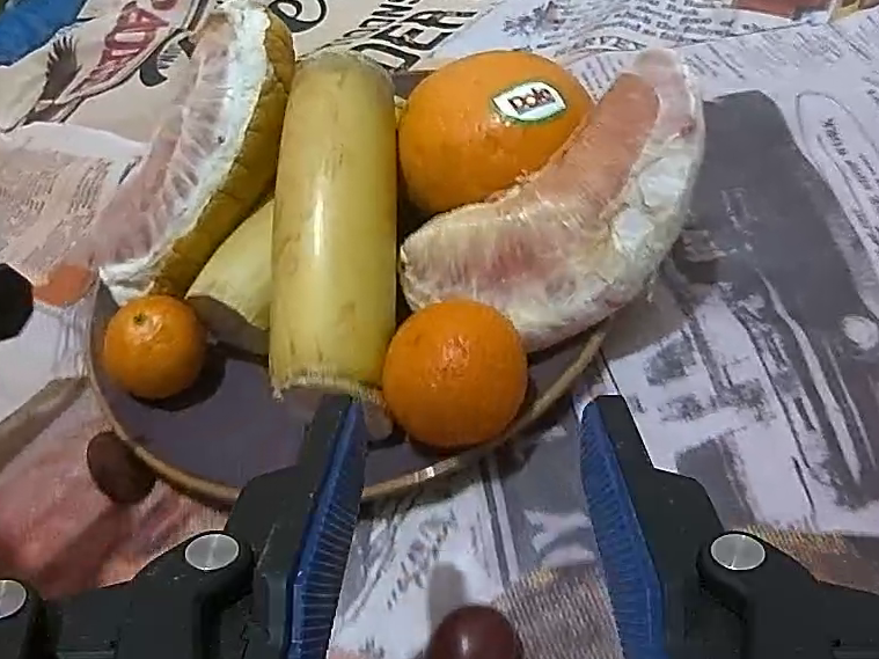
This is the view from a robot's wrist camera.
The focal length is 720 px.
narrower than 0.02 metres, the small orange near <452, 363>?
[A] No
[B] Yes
[A]

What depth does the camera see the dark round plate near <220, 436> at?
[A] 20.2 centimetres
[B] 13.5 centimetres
[A]

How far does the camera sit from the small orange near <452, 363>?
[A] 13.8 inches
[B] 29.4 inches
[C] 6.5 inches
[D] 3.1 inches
[C]

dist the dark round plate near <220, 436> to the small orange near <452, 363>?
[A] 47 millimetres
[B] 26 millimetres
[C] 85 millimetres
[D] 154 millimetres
[C]

